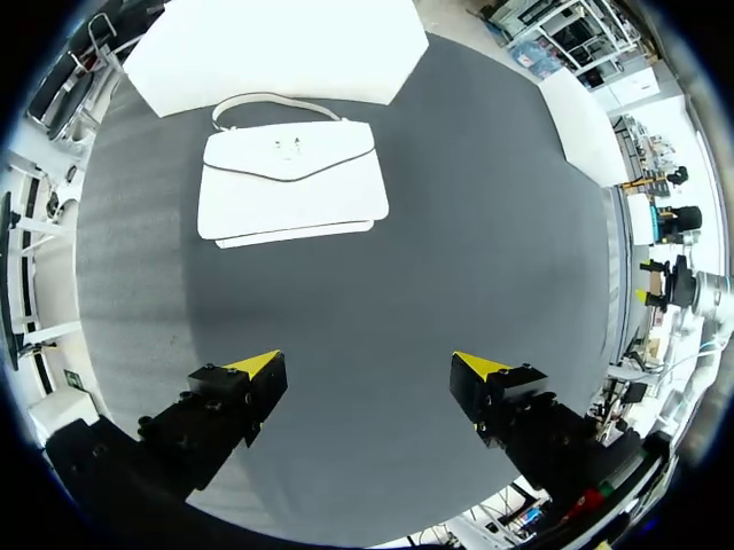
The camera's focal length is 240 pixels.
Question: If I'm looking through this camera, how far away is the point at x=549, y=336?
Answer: 430 millimeters.

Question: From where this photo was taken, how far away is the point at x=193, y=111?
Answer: 235 millimeters.

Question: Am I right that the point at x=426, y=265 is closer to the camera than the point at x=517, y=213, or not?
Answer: Yes.

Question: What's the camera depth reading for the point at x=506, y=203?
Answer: 385 millimeters.

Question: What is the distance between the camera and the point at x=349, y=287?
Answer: 308 millimeters.

